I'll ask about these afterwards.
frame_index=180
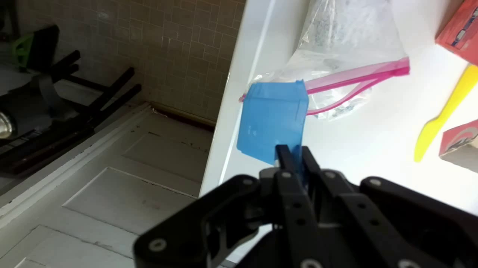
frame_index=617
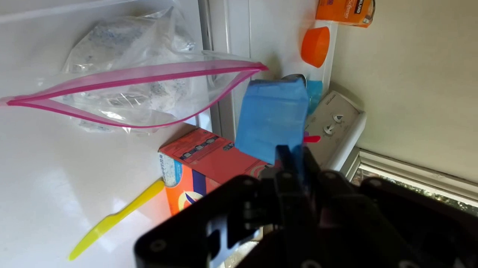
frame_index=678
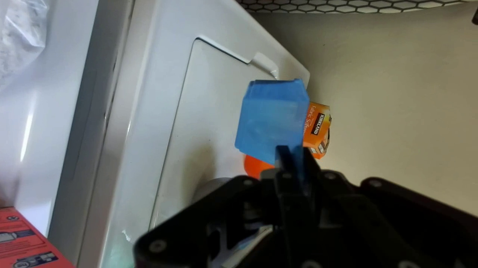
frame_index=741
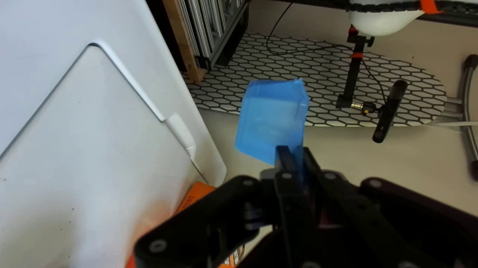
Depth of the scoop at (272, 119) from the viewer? 0.177m
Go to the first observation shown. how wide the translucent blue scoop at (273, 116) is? 0.040m
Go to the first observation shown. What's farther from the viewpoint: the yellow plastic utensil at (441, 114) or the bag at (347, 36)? the yellow plastic utensil
